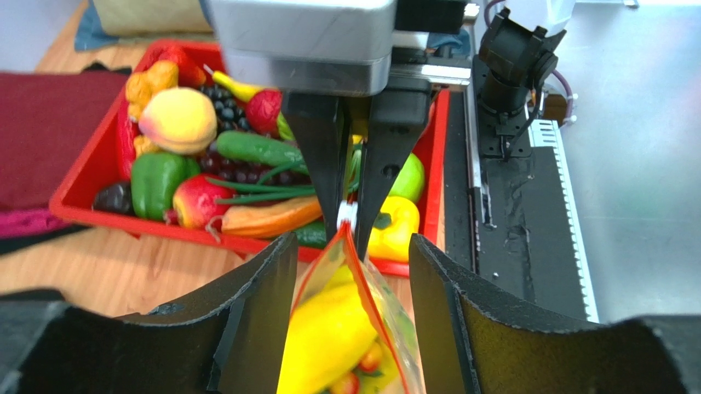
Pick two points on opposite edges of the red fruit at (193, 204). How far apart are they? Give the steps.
Actual span ≈ 5.9 cm
Edges: (177, 215), (221, 186)
Span in pixels = √((221 - 177)² + (215 - 186)²) = 53 px
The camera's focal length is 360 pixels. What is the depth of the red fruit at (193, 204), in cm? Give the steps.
Distance = focal length × actual span / span in pixels = 360 × 5.9 / 53 = 40.1 cm
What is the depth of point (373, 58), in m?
0.082
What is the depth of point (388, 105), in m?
0.138
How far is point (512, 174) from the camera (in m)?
0.481
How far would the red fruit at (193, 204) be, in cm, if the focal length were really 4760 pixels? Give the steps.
Distance = focal length × actual span / span in pixels = 4760 × 5.9 / 53 = 529.9 cm
